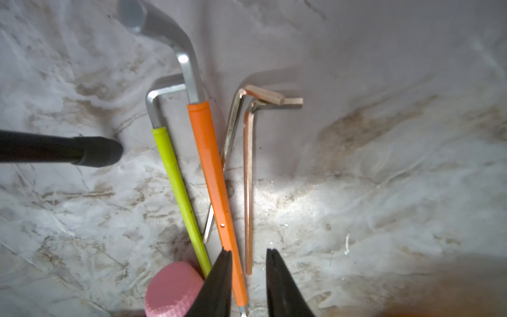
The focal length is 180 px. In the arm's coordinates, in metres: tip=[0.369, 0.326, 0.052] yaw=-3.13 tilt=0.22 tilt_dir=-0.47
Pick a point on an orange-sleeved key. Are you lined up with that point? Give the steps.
Orange-sleeved key: at (199, 112)
Where the gripper would land: (260, 216)
Error right in the image ~ -0.030 m
Error up in the image ~ 0.068 m
Image right, in the arm's axes = (cos(yaw), sin(yaw)) = (cos(-3.13), sin(-3.13)) = (-1.000, -0.012)
Image up, in the arm's axes = (-sin(yaw), cos(yaw)) = (0.012, -1.000)
Move = error right * image right + error up * image up = -0.030 * (-1.000, -0.012) + 0.068 * (0.012, -1.000) = (0.031, -0.068) m
New position = tip + move = (0.369, 0.326) + (0.031, -0.068) = (0.400, 0.258) m
Length of the move = sqrt(0.031**2 + (-0.068)**2) = 0.075 m
Lined up (within 0.02 m)? 0.075 >= 0.02, so no
